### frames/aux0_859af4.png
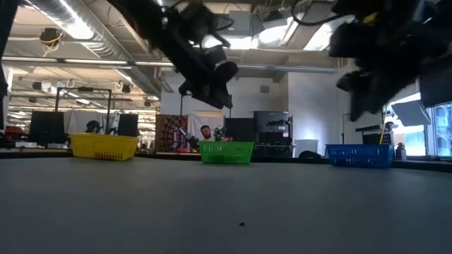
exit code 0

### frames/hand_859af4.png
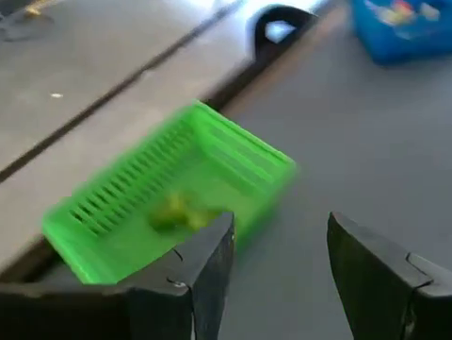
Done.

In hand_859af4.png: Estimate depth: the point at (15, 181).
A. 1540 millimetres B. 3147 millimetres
A. 1540 millimetres
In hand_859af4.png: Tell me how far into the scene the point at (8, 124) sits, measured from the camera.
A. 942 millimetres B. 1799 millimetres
B. 1799 millimetres
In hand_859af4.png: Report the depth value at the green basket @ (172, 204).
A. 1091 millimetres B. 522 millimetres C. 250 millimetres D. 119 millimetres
C. 250 millimetres
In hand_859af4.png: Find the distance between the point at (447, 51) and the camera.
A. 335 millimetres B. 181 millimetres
A. 335 millimetres
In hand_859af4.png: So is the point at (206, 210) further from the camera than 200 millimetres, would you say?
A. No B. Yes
B. Yes
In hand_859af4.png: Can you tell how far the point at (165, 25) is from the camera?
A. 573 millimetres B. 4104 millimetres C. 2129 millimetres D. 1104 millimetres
C. 2129 millimetres
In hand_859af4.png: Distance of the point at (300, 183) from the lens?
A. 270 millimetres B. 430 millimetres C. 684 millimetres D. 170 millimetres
A. 270 millimetres
